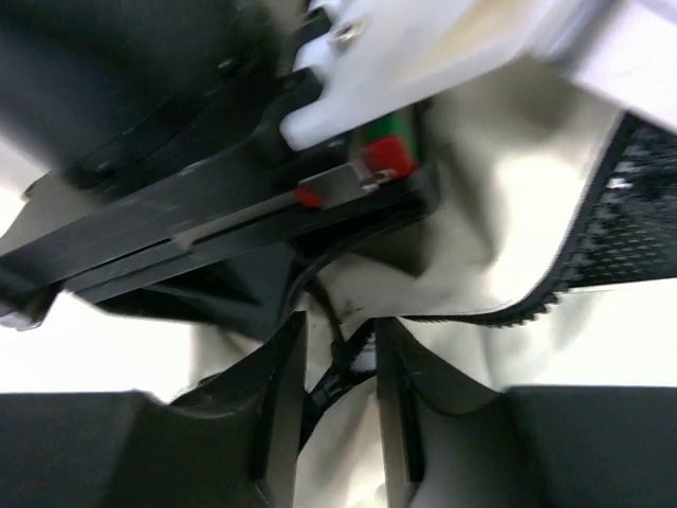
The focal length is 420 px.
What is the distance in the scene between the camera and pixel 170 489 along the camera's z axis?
39mm

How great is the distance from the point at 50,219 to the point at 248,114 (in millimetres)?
50

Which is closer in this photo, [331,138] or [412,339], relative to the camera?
[331,138]

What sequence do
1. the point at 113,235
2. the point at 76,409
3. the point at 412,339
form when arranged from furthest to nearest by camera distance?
1. the point at 412,339
2. the point at 113,235
3. the point at 76,409

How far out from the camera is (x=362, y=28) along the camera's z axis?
0.209 ft

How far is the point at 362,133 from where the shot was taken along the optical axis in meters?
0.07

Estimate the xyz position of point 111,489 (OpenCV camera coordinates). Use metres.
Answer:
(-0.016, 0.017, 0.030)

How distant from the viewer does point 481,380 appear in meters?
0.17

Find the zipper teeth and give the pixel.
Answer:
[577,270]

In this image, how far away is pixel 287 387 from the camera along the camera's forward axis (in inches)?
3.53

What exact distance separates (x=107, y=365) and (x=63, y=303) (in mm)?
36

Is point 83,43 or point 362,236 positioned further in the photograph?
point 362,236

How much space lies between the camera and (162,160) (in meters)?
0.07

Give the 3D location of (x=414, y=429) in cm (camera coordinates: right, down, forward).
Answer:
(1.2, 2.7, 6.3)

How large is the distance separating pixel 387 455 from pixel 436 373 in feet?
0.09

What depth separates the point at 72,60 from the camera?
63 millimetres

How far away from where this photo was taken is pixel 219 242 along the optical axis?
0.287ft

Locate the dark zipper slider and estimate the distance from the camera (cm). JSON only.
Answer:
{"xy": [341, 375], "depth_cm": 16.7}
